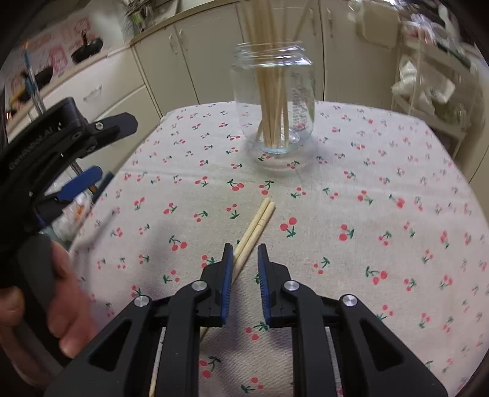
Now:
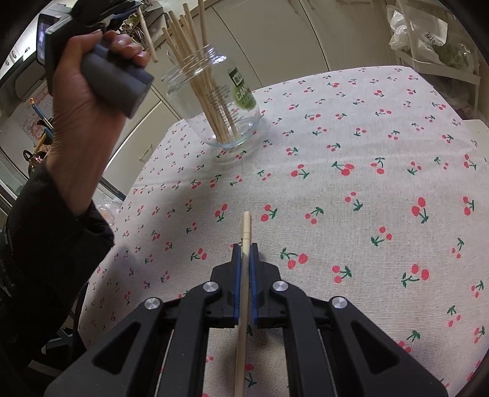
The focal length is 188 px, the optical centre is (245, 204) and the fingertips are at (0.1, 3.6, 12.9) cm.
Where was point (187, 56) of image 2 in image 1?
[267, 42]
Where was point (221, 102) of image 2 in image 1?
[283, 104]
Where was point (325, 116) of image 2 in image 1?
[369, 149]
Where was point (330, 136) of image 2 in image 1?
[379, 169]
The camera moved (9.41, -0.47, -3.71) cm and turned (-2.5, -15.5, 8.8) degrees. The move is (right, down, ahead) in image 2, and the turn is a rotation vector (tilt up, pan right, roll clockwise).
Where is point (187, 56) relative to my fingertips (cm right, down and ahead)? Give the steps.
In image 1: (267, 42)
Lens distortion: too large to triangulate
Estimated depth ~ 14.9 cm
Right of the camera ~ -6.3 cm
Down from the camera ~ -16.1 cm
From the fingertips = (right, down, depth) - fingertips = (-6.3, -16.1, 14.9) - (0.1, 3.6, 12.9) = (-6.4, -19.7, 2.0) cm
Between the fingers? no
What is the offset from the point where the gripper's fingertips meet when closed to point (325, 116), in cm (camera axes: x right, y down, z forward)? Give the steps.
In image 1: (369, 149)
Lens distortion: too large to triangulate
Estimated depth ~ 17.1 cm
Right of the camera ~ 8.4 cm
Down from the camera ~ -9.3 cm
From the fingertips = (right, down, depth) - fingertips = (8.4, -9.3, 17.1) - (0.1, 3.6, 12.9) = (8.3, -12.9, 4.2) cm
Between the fingers? no
